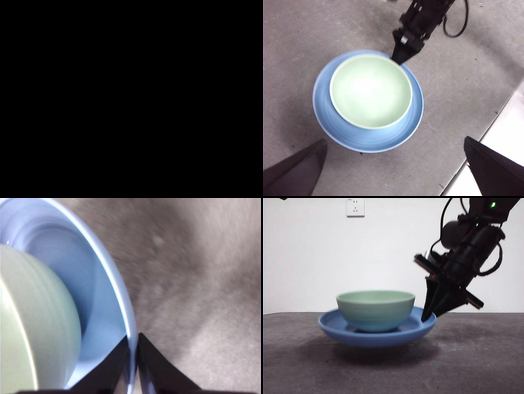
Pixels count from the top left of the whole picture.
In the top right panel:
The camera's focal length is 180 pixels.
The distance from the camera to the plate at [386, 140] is thirty-two centimetres.
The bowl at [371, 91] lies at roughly thirty-six centimetres from the camera.
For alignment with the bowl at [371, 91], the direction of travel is left.
